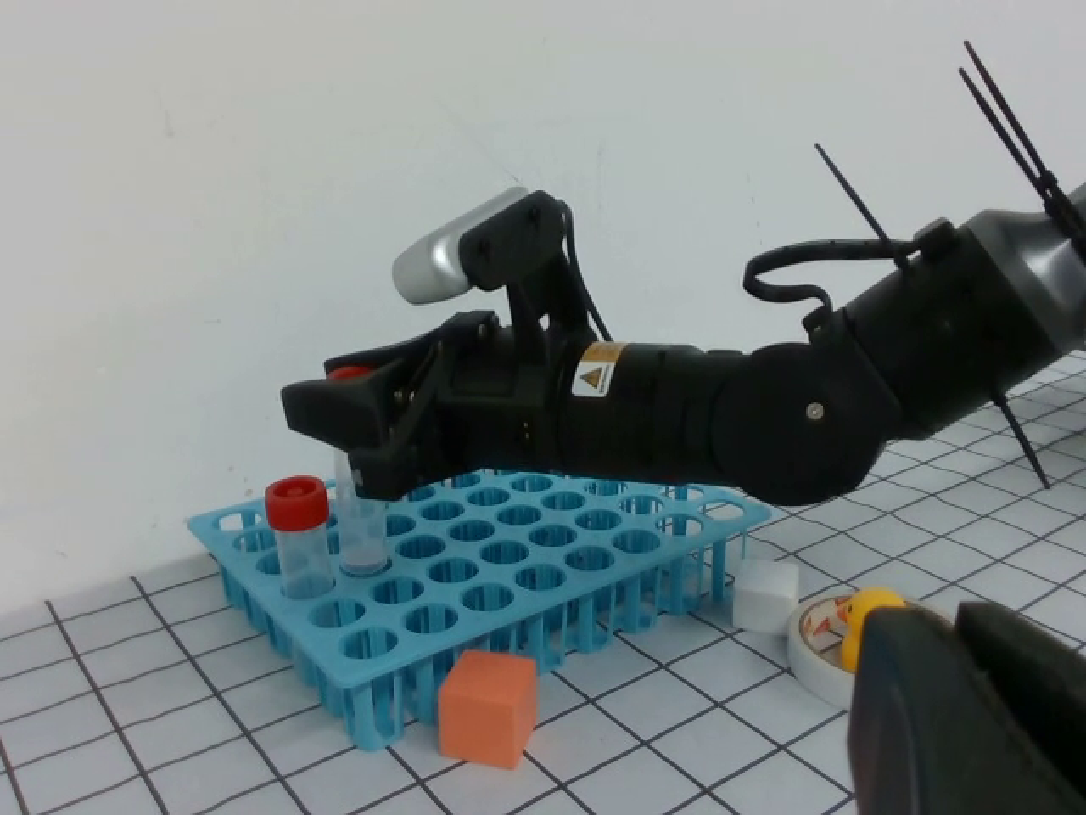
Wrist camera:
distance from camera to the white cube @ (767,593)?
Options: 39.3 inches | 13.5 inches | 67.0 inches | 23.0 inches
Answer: 23.0 inches
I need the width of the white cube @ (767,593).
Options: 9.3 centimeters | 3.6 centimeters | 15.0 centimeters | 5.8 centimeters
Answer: 3.6 centimeters
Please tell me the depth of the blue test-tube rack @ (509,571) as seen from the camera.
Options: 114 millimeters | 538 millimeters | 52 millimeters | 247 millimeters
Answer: 538 millimeters
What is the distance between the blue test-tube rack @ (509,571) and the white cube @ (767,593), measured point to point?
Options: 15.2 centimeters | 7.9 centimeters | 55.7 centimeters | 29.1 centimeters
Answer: 15.2 centimeters
